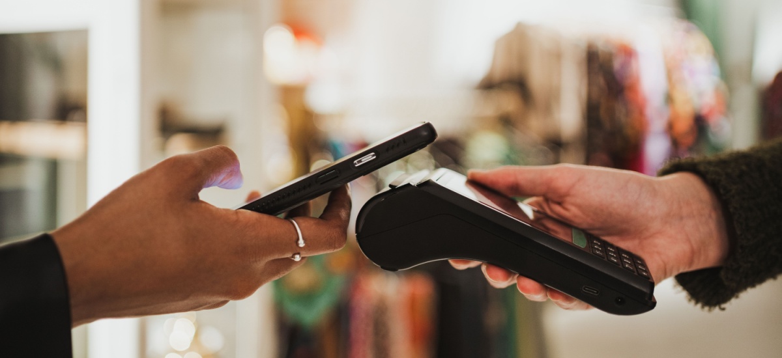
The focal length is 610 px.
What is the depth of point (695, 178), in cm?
44.0
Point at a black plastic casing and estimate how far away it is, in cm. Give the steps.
Position in the image: (492, 241)
Edges: (363, 209), (651, 293)
Apparent span = √((651 − 363)² + (293 − 209)²) = 300 px
Physical span ≈ 16.5 cm
Depth = focal length × physical span ÷ apparent span = 610 × 16.5 ÷ 300 = 33.5 cm
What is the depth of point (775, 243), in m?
0.404
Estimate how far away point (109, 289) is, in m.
0.257
